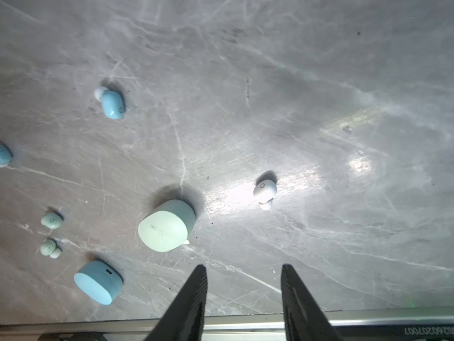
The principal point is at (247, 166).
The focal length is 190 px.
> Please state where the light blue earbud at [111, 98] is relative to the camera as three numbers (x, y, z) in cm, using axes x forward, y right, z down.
15.7, -10.9, -5.1
